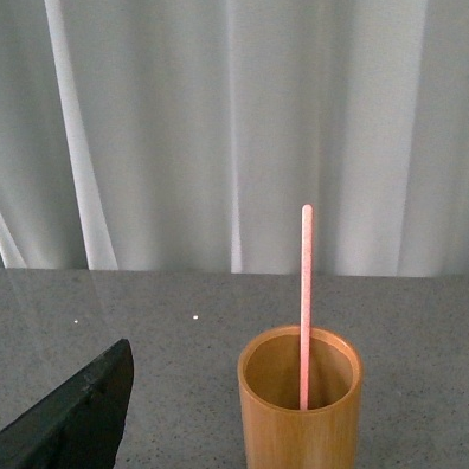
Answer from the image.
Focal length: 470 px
tool tip to the cup ... 22.3 cm
